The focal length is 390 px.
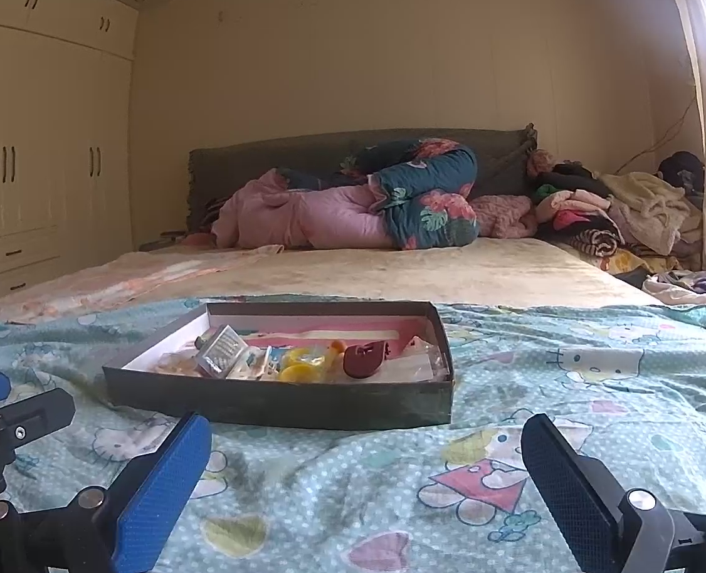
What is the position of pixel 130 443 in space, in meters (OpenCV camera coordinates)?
(-0.164, 0.112, 0.230)

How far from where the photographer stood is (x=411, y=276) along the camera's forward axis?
0.81 m

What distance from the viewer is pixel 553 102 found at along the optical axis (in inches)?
78.62

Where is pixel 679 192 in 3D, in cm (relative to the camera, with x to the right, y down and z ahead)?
(159.6, -49.8, 134.3)

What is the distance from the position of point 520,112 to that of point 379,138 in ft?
2.96

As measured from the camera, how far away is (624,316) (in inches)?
18.39

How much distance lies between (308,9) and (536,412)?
283.8 cm

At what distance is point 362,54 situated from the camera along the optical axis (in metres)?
2.18

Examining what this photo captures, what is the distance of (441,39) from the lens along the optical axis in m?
2.07

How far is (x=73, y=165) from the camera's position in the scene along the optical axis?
6.749ft

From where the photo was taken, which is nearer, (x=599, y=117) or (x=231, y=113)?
(x=599, y=117)

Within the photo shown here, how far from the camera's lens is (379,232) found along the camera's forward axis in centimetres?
134.5

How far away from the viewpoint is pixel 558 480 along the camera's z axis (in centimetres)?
7.4

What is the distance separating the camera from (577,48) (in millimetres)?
1879

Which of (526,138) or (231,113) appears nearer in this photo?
(526,138)

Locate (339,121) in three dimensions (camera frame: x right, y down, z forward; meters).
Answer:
(-0.091, -1.049, 2.287)

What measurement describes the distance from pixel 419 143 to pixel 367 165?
11.29 inches

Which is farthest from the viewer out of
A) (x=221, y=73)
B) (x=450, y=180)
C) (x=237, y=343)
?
(x=221, y=73)

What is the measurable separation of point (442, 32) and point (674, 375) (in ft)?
8.20

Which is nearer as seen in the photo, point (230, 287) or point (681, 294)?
point (230, 287)

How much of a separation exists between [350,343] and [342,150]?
6.244 feet

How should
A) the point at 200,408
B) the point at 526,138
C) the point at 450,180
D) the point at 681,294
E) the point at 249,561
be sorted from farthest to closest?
the point at 526,138
the point at 450,180
the point at 681,294
the point at 200,408
the point at 249,561

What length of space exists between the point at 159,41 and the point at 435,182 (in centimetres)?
269.3
